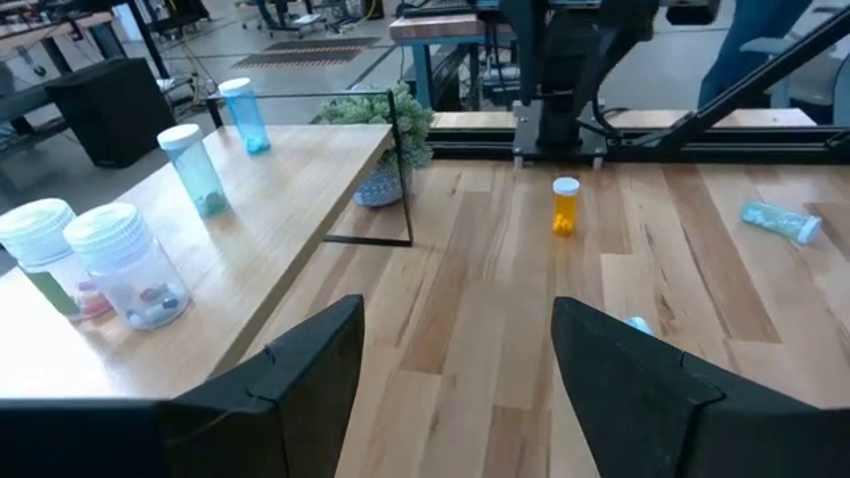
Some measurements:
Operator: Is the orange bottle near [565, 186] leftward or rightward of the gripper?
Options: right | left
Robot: right
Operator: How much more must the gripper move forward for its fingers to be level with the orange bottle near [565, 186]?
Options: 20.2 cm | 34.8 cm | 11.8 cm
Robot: 34.8 cm
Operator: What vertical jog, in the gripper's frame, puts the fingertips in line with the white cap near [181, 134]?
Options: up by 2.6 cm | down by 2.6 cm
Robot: up by 2.6 cm
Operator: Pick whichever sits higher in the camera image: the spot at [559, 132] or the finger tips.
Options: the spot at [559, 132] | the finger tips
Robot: the spot at [559, 132]
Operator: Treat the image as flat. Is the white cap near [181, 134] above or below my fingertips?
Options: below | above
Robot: above
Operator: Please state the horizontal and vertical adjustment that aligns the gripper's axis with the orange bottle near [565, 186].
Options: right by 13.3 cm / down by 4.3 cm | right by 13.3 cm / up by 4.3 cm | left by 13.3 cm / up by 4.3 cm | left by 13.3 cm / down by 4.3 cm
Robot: right by 13.3 cm / down by 4.3 cm
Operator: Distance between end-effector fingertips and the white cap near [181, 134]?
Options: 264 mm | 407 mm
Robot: 264 mm
